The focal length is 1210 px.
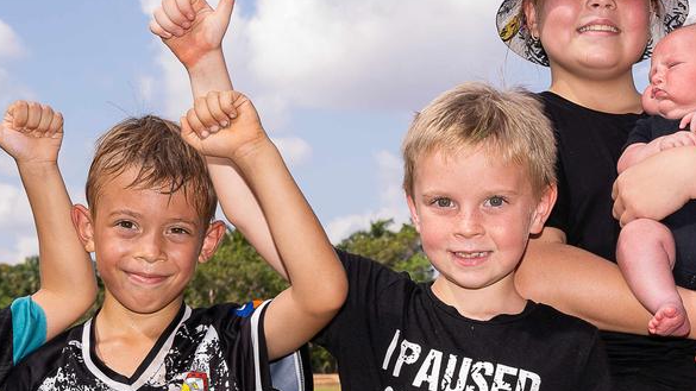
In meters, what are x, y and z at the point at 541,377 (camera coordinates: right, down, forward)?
(0.44, 0.42, 2.74)

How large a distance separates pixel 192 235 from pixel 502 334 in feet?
2.83

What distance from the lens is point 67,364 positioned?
10.00 feet

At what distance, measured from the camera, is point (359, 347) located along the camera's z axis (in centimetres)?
290

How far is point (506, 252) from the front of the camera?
2786 millimetres

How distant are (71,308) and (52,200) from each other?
11.5 inches

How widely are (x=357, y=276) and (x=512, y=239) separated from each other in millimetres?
405

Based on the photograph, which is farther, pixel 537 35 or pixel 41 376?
pixel 537 35

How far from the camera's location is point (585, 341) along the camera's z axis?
2.82m

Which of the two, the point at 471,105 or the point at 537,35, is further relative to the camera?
the point at 537,35

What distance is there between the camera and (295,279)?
111 inches

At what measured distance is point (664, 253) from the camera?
2.98m

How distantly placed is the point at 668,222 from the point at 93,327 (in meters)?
1.51

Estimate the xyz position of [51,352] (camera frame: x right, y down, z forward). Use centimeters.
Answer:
(-75, 40, 312)

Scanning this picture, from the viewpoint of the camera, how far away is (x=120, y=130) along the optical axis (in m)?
3.26

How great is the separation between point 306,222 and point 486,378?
542 millimetres

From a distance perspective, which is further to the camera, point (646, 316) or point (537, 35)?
point (537, 35)

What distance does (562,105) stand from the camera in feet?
10.9

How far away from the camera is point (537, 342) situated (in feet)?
9.16

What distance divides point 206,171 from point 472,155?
78cm

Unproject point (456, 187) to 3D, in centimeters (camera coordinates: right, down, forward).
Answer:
(25, -2, 280)
